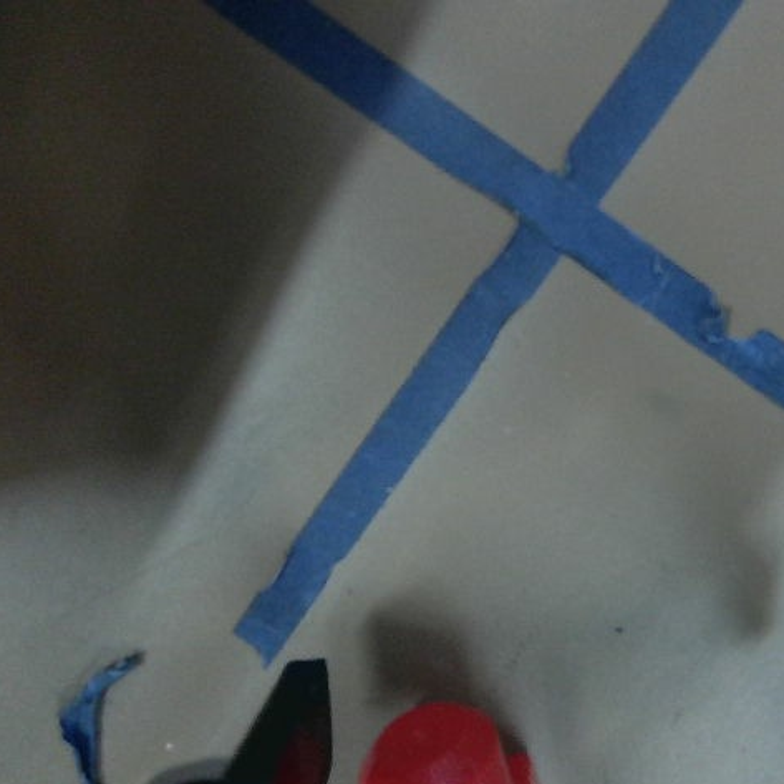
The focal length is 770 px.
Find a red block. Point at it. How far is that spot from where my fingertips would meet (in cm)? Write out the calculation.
Where the fingertips would meet: pixel (559, 675), depth ≈ 16.0 cm
Red block: pixel (451, 751), depth ≈ 13.8 cm
Ahead = object depth − fingertip depth = 13.8 − 16.0 = -2.2 cm
Right of the fingertips ≈ -2.1 cm
Down from the fingertips ≈ 0.6 cm
Distance = √(ahead² + right² + down²) = √((-2.2)² + (-2.1)² + 0.6²) = 3.1 cm
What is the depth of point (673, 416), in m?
0.145
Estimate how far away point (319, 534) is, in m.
0.150
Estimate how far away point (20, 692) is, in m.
0.158
